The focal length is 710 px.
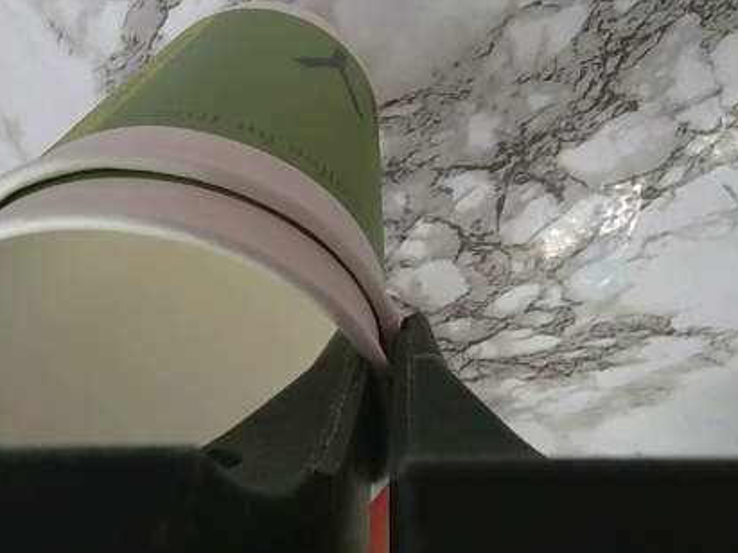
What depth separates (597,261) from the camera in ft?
0.86

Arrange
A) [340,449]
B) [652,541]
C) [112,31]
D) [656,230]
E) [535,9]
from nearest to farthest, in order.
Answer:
[652,541] < [340,449] < [535,9] < [656,230] < [112,31]

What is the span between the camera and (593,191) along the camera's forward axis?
24.9cm

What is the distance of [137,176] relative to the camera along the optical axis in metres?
0.11

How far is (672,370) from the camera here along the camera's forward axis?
28.0 centimetres

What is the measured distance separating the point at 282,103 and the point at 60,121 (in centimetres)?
19.6

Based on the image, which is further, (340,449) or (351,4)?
(351,4)

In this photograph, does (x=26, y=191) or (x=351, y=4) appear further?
(x=351, y=4)

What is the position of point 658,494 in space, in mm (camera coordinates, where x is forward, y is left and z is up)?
(33, -14, -10)

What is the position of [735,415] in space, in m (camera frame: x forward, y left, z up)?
(0.283, -0.151, -0.058)

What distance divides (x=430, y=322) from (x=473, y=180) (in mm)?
70

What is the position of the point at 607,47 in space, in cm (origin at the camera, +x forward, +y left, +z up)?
(22.1, -7.8, 7.5)

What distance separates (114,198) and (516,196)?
18.0 cm

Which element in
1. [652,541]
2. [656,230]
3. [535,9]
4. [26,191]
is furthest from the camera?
[656,230]

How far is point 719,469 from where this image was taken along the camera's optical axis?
0.03m

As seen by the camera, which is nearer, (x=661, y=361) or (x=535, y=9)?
(x=535, y=9)

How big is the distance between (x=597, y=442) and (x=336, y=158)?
22.0cm

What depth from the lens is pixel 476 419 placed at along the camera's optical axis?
88mm

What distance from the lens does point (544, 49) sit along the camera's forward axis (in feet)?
0.75

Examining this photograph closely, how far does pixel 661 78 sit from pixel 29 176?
0.625 ft

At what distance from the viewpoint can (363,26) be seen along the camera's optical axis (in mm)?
242

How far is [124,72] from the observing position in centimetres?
28.1
